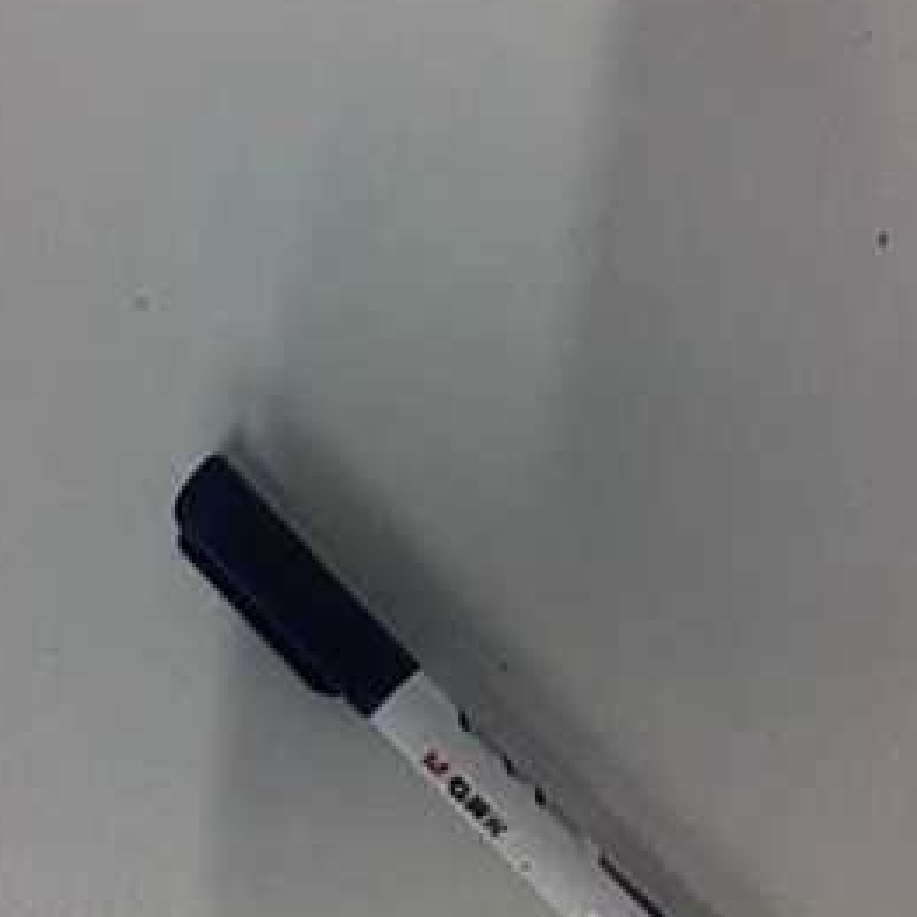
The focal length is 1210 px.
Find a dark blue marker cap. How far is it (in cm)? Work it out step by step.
Pixel: (236, 537)
Edges: (185, 486), (384, 697)
Size in pixels = sqrt((384 - 185)^2 + (697 - 486)^2) = 290 px
Actual size ≈ 4.1 cm
Depth = focal length * actual size / size in pixels = 1210 * 4.1 / 290 = 17.1 cm
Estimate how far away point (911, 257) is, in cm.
17.6
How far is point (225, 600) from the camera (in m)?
0.17
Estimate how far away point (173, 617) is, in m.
0.17
